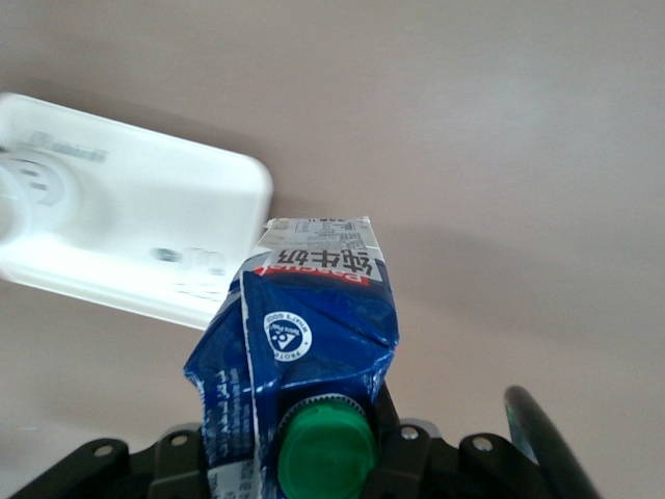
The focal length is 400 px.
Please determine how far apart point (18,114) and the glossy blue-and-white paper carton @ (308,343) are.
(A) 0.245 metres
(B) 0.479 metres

(B) 0.479 metres

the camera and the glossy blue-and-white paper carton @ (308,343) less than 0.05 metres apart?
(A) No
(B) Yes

(A) No

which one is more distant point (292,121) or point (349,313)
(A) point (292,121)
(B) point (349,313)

(A) point (292,121)

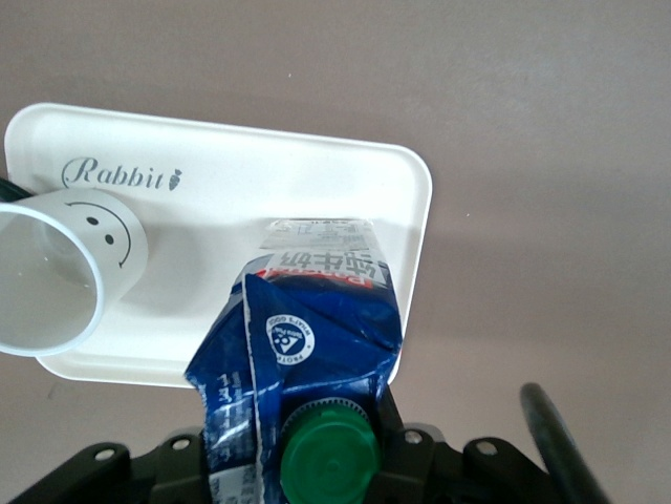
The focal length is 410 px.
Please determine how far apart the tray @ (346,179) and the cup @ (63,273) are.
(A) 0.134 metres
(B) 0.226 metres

(B) 0.226 metres

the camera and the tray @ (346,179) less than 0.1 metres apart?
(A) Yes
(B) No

(B) No

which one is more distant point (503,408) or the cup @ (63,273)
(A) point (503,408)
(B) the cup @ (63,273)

(A) point (503,408)

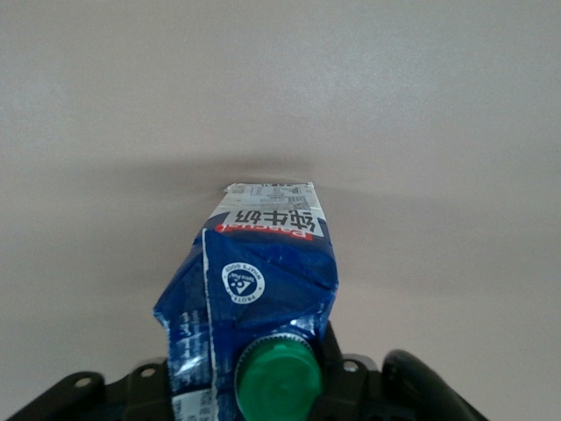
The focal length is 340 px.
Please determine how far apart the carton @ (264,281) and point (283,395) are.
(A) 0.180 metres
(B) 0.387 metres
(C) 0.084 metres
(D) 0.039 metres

(D) 0.039 metres

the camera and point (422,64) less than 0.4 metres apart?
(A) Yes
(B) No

(A) Yes

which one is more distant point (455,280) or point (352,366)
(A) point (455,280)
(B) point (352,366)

(A) point (455,280)

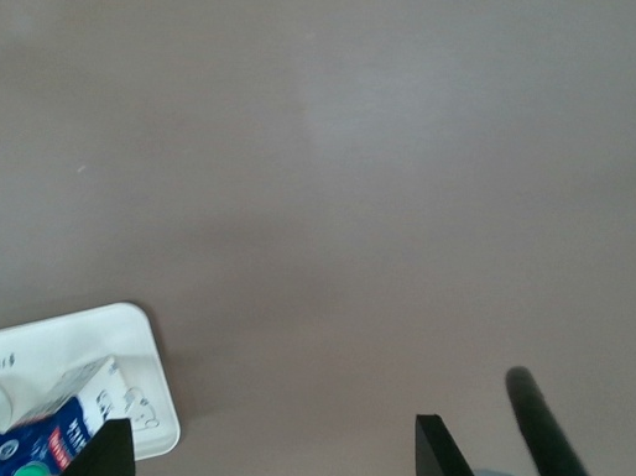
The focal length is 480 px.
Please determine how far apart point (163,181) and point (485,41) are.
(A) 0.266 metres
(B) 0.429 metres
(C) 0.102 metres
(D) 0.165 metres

(B) 0.429 metres

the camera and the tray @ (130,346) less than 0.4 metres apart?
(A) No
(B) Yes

(A) No

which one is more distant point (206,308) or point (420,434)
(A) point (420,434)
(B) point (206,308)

(B) point (206,308)

